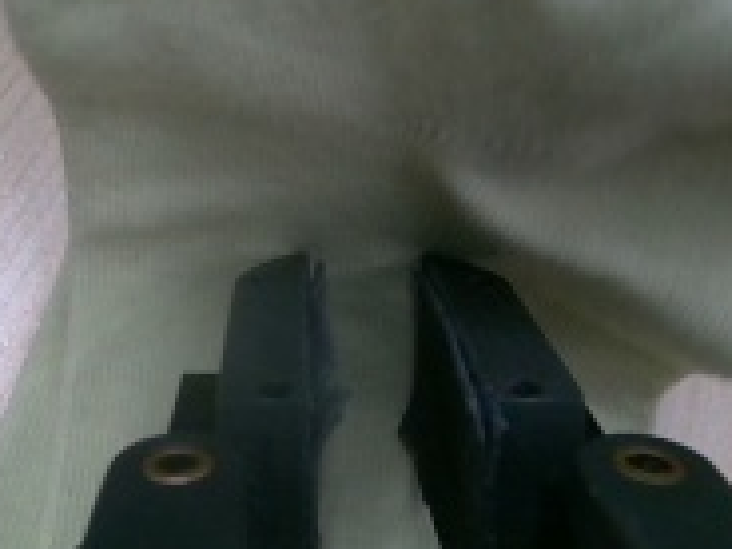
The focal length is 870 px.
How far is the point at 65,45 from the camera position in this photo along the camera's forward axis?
0.240 feet

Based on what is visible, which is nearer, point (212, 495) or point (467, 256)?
point (212, 495)

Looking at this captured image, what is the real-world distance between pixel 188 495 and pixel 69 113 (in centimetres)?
4.0

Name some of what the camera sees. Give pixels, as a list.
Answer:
- sock [475,37]

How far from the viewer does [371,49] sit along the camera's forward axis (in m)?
0.080

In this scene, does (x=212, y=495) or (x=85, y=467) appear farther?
(x=85, y=467)

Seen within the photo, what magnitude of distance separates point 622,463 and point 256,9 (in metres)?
0.049

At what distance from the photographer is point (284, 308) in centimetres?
8.3

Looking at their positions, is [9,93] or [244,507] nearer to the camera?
[244,507]

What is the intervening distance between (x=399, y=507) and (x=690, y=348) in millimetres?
36

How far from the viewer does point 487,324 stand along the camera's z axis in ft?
0.268

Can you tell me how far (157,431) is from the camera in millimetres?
93

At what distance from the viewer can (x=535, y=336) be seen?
79 millimetres

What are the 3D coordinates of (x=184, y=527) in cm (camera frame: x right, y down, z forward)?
(-1.2, 1.7, 5.7)

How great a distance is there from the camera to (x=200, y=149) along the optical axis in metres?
0.083

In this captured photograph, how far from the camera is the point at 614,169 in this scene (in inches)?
3.37

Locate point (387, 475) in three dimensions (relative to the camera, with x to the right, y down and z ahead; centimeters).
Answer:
(0.2, 2.3, 9.8)
